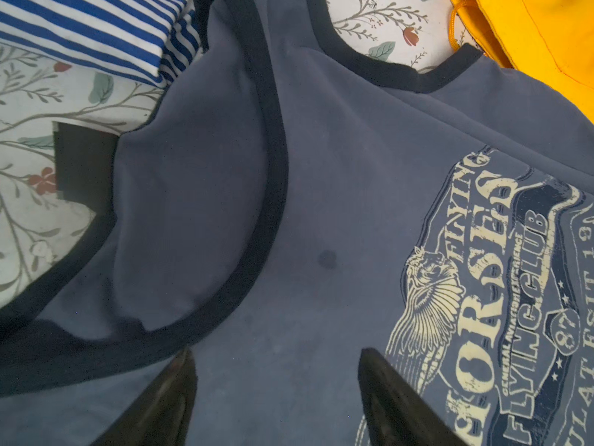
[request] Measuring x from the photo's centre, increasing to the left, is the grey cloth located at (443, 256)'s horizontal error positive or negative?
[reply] Negative.
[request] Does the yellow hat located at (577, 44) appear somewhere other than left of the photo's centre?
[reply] Yes.
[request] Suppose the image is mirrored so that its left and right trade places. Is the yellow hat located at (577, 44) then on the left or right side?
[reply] Left.
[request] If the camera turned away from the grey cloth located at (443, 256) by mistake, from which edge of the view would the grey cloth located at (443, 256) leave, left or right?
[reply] Right.
